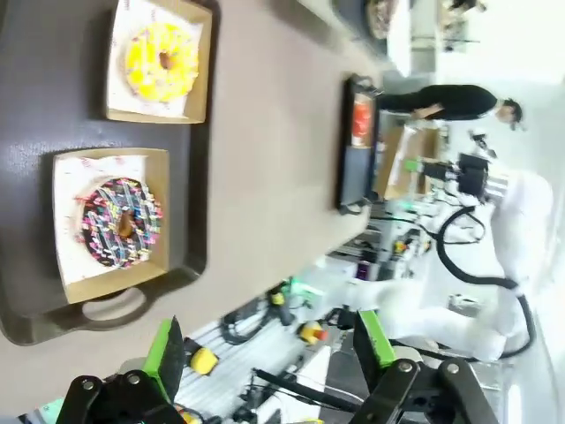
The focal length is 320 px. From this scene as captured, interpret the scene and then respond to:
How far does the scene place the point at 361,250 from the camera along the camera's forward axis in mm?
2701

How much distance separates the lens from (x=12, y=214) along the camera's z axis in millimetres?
227

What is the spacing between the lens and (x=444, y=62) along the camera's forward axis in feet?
11.508

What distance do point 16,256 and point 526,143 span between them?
4.824 meters

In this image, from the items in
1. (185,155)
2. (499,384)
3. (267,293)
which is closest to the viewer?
(185,155)

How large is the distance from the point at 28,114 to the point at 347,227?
36.09 inches

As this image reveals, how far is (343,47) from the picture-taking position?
30.24 inches

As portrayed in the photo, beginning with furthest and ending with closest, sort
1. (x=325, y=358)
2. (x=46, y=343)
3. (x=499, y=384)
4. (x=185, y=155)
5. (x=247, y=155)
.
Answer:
(x=499, y=384) > (x=325, y=358) > (x=247, y=155) > (x=185, y=155) > (x=46, y=343)

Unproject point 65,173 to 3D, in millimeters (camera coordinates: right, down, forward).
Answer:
(-205, -43, 261)

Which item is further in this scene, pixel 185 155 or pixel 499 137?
pixel 499 137

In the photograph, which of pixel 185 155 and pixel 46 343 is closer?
pixel 46 343

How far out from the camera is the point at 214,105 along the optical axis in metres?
0.437

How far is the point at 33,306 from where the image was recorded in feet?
0.830

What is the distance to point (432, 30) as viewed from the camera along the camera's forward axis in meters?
3.377

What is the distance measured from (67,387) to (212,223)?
12.35 inches

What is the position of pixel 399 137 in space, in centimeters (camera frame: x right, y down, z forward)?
(22.9, -15.1, 55.8)

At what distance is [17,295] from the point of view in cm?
23.7

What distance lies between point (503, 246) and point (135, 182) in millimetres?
699

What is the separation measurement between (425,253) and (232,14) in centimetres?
302.9

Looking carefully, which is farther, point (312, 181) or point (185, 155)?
point (312, 181)

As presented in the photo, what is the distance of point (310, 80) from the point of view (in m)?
0.650

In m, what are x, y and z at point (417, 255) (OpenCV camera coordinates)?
(1.408, 0.379, 3.006)

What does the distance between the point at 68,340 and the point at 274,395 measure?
86.7cm
